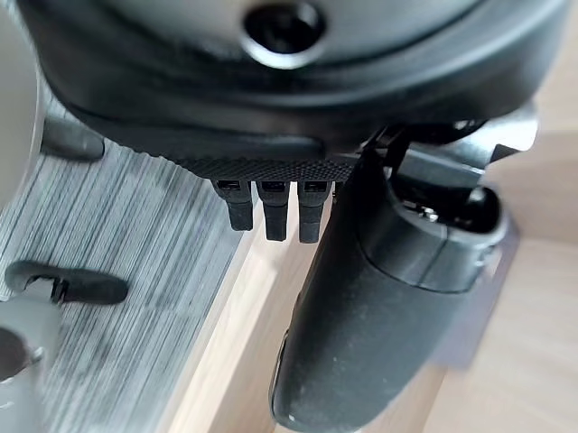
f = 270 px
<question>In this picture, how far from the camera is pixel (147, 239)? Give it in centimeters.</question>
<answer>about 57.8cm</answer>
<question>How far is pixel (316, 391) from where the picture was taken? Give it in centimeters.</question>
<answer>about 7.6cm</answer>
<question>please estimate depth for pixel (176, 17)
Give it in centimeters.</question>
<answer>about 4.1cm</answer>
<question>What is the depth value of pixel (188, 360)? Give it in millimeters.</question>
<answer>about 658mm</answer>
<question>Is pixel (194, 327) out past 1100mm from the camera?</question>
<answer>nope</answer>
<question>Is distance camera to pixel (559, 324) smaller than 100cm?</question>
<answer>yep</answer>
